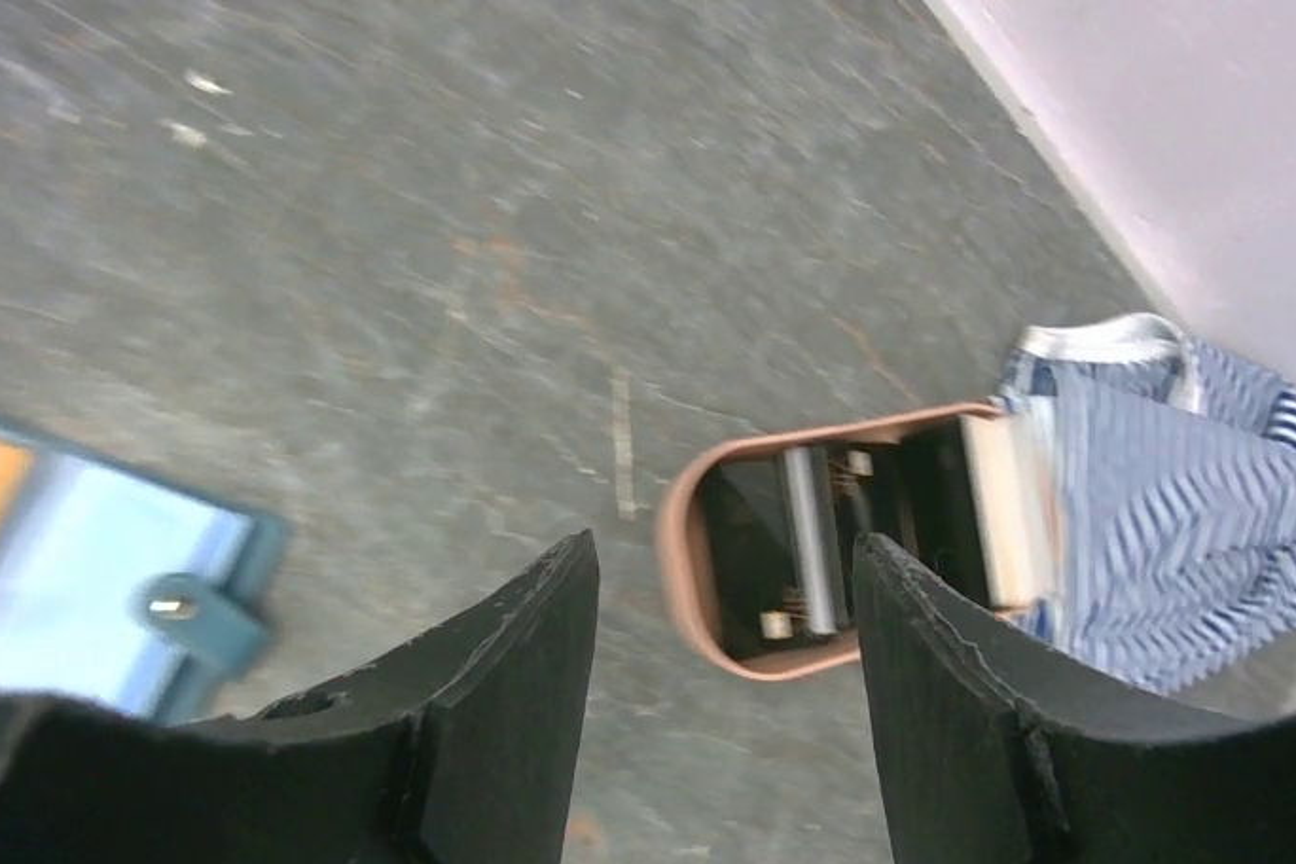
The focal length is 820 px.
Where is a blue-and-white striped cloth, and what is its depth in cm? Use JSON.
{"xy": [1236, 544], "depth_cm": 42.6}
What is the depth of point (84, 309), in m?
0.315
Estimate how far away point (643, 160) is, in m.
0.402
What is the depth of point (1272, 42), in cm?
38.7
